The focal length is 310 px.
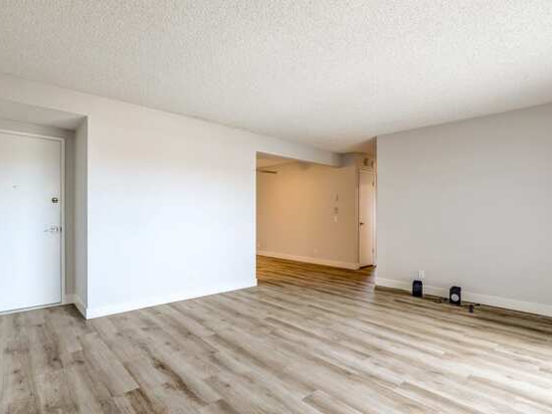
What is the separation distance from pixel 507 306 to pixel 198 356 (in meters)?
4.13

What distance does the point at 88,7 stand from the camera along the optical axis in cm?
203

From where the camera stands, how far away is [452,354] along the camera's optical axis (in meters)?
2.88

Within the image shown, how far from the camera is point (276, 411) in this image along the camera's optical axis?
1.96m

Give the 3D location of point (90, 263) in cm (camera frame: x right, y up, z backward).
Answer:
(-223, -67, -354)

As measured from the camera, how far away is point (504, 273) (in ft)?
14.4

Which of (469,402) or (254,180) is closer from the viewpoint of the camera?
(469,402)

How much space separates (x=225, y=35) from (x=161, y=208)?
2545mm

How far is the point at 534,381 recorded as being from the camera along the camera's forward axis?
8.07 ft

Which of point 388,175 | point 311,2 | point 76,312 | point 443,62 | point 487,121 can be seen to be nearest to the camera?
point 311,2

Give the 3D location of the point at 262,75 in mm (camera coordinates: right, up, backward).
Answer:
(-150, 1341, -3131)

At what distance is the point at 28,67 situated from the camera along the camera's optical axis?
9.23 feet

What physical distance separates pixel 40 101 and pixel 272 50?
2.56 meters

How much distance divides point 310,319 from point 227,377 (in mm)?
1565

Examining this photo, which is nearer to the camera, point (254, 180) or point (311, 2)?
point (311, 2)

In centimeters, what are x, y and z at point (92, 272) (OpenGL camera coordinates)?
(-221, -78, -355)

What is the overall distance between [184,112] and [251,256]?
260cm

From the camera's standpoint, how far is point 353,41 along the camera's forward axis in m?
2.54

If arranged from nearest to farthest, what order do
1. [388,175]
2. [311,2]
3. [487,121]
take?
[311,2]
[487,121]
[388,175]

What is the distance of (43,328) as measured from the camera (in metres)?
3.16

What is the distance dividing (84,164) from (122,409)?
2.84 meters

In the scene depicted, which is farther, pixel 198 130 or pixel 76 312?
pixel 198 130

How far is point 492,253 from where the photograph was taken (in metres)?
4.48
